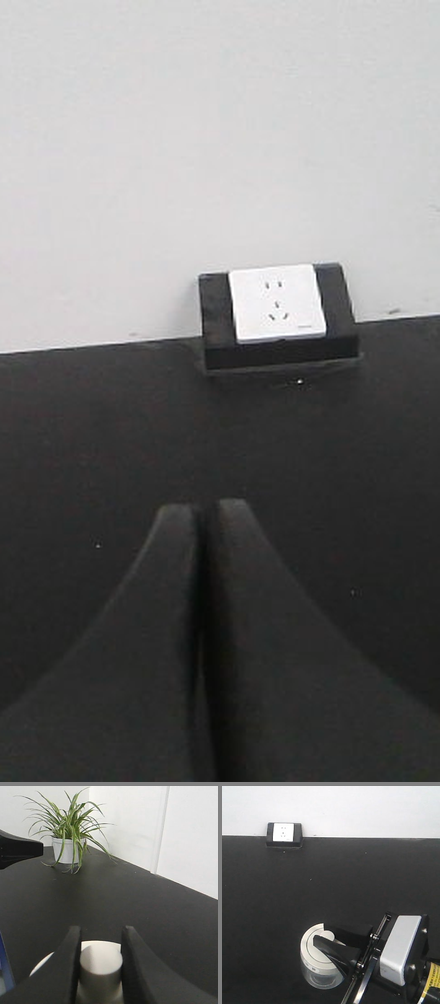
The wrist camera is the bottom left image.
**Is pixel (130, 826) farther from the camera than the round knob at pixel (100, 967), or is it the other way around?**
pixel (130, 826)

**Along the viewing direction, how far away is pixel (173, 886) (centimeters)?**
~98.3 cm

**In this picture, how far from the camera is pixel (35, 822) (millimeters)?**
~1449 mm

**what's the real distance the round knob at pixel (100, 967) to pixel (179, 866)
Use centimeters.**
~96.3 cm

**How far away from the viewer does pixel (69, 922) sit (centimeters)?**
~63.9 cm

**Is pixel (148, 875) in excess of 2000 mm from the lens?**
no

